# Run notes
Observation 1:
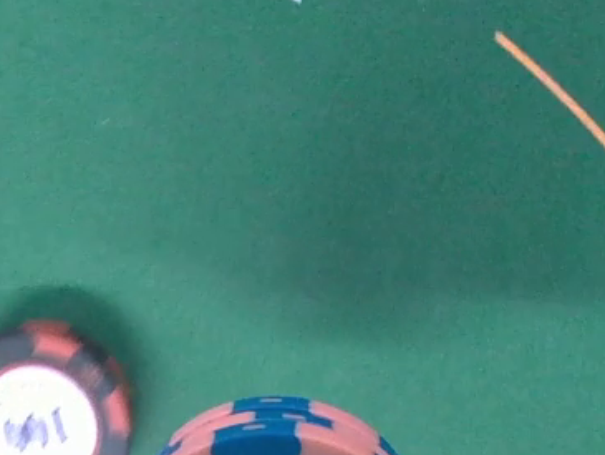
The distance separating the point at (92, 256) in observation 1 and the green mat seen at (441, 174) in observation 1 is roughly 7cm.
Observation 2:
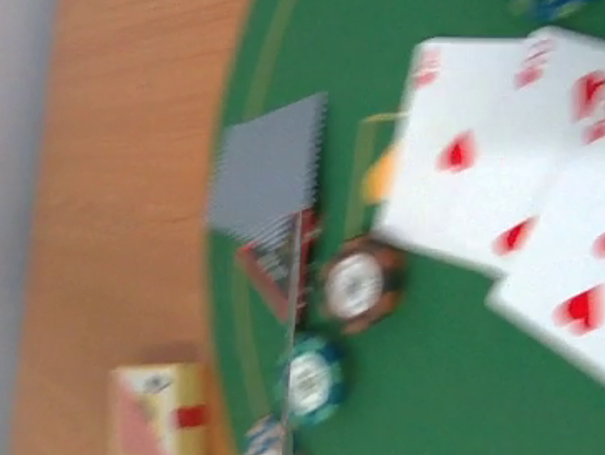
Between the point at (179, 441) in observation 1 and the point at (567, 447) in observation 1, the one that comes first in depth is the point at (179, 441) in observation 1.
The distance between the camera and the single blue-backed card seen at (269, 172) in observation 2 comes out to 35cm.
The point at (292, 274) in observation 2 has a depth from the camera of 32cm.
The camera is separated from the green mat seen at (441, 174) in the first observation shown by 13cm.
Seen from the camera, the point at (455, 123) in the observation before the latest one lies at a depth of 13cm.
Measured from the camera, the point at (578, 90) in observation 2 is 23cm away.
